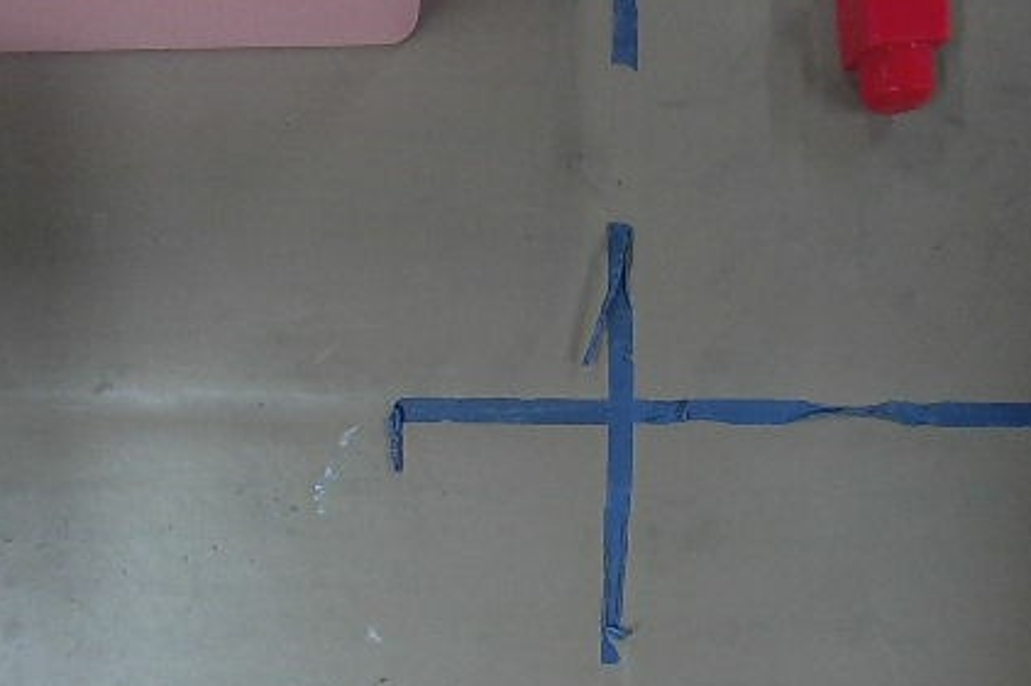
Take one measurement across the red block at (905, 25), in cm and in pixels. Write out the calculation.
True span ≈ 4.1 cm
Edges: (836, 30), (951, 22)
Span in the image = √((951 - 836)² + (30 - 22)²) = 115 px
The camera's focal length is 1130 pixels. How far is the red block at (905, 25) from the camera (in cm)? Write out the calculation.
Depth = focal length × true span / span in the image = 1130 × 4.1 / 115 = 40.3 cm
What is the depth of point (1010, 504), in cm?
45.2
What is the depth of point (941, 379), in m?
0.448
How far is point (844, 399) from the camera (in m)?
0.449
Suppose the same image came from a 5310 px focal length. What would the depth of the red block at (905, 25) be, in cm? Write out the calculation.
Depth = focal length × true span / span in the image = 5310 × 4.1 / 115 = 189.3 cm
